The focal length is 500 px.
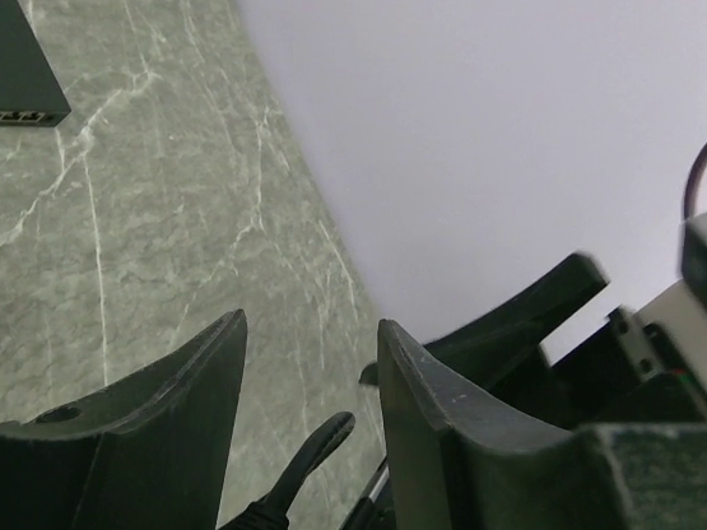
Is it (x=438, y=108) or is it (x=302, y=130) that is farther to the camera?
(x=302, y=130)

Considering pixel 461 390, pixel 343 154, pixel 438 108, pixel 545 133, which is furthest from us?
pixel 343 154

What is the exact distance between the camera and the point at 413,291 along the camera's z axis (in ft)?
2.542

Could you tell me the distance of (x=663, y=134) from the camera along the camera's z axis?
2.000ft

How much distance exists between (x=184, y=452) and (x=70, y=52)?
0.470m

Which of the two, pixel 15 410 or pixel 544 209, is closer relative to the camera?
pixel 15 410

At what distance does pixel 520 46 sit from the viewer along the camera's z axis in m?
0.648

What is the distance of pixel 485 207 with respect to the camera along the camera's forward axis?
0.706m

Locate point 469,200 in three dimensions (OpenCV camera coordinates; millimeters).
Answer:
(163, -91, 714)

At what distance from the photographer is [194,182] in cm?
51.1

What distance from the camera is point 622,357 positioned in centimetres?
22.9

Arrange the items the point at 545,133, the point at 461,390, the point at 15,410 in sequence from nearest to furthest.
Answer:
the point at 461,390
the point at 15,410
the point at 545,133

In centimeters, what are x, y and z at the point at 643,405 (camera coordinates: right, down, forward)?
(11.6, 5.6, 20.2)

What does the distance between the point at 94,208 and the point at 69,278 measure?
7.0 centimetres

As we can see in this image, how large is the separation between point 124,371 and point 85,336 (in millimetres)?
38

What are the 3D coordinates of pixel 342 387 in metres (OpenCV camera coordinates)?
(-0.014, 0.147, 0.596)

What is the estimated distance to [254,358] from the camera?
486 mm

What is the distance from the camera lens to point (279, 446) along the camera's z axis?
469 millimetres

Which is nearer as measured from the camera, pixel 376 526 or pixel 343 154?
pixel 376 526

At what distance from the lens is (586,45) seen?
0.621 m

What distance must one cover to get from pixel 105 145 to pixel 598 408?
422 mm

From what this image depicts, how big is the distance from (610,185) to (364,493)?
482 mm

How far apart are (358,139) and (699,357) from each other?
61.1 cm
